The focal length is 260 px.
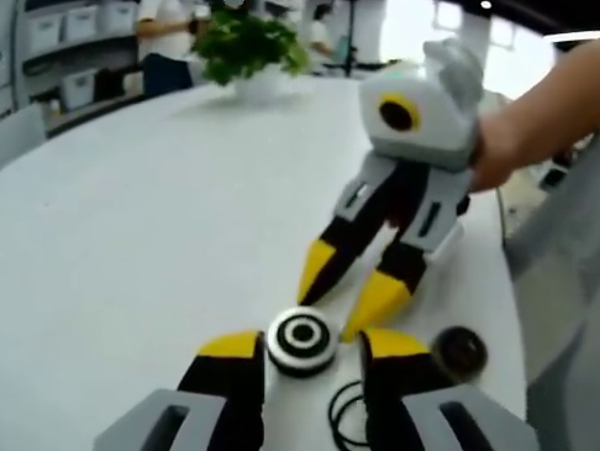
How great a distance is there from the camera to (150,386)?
0.394ft

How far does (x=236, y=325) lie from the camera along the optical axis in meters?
0.165

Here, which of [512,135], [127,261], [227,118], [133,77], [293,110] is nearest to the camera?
[512,135]

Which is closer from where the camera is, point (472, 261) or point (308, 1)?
point (472, 261)

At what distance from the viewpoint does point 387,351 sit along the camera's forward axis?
8.6cm

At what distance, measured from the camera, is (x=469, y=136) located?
0.418ft

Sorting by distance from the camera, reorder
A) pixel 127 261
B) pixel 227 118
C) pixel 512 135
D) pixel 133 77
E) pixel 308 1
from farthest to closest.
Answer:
pixel 308 1
pixel 133 77
pixel 227 118
pixel 127 261
pixel 512 135

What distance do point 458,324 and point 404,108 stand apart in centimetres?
15.8

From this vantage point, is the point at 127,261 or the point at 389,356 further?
the point at 127,261

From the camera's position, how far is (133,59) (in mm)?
1791

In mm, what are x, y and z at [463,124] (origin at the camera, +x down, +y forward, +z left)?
(-57, 122, -94)

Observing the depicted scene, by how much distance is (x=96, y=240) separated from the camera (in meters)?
0.219

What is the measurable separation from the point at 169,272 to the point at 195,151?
0.273 meters

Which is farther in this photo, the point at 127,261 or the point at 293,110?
the point at 293,110

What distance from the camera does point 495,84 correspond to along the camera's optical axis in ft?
10.479

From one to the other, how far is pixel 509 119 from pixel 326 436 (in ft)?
0.890

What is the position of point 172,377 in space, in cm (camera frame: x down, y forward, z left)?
(9.4, 12.8, 7.9)

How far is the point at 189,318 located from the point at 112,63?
2682mm

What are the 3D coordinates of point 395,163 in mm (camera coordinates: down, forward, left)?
(-44, 177, -69)

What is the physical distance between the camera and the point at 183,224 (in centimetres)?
24.9

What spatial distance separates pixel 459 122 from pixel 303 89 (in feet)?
3.261

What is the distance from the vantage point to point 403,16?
325.1cm

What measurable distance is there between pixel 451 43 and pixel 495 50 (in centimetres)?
521.3
